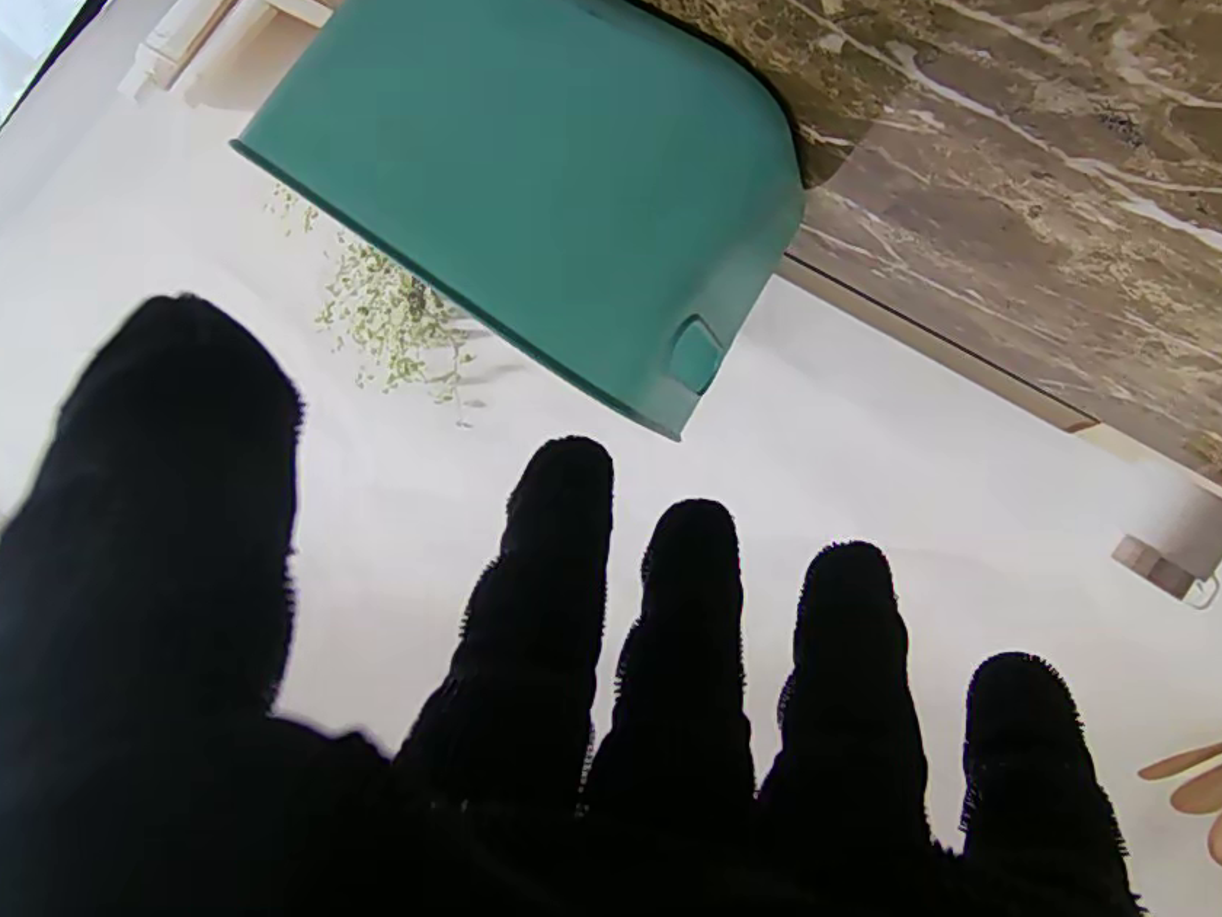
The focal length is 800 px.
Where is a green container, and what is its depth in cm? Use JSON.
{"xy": [547, 149], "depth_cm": 33.0}
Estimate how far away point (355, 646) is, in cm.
69.5
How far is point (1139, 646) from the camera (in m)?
0.510
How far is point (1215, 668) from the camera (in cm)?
49.4
